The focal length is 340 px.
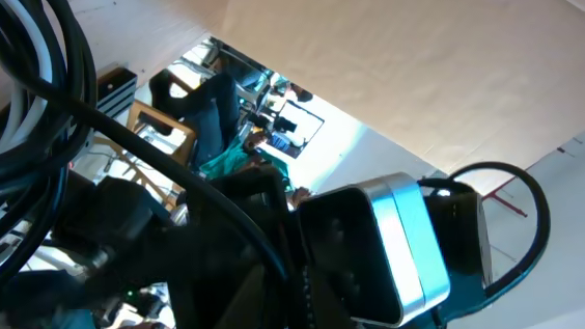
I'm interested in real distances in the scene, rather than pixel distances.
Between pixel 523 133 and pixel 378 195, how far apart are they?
803 mm

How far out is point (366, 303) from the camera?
110 millimetres

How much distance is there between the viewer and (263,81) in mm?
2878

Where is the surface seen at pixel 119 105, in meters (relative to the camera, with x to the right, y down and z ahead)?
(-0.249, -0.085, 0.479)

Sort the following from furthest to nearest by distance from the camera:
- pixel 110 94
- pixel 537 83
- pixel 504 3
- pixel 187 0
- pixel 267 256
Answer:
pixel 537 83 → pixel 504 3 → pixel 187 0 → pixel 110 94 → pixel 267 256

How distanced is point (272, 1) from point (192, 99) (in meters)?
1.438

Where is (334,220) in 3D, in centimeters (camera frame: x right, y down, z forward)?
(1.5, 2.0, 11.8)

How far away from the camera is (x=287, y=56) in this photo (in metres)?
0.791

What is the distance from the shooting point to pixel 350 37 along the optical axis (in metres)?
0.723

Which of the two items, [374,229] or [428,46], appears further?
[428,46]

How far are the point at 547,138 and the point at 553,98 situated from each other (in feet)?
0.322

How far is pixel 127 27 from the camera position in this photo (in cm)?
42.5

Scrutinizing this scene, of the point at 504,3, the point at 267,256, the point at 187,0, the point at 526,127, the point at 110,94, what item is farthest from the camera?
the point at 526,127

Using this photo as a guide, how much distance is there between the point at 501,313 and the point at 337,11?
2.938 meters

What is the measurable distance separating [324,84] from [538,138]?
0.487m

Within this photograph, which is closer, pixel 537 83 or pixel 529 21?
pixel 529 21

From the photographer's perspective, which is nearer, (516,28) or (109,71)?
(109,71)

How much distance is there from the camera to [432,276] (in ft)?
0.334

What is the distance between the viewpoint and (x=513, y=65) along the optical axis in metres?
0.665

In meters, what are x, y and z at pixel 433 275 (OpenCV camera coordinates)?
(0.042, 0.033, 0.102)

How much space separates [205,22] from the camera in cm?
68.1

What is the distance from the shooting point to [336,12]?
70.0cm

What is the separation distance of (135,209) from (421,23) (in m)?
0.621
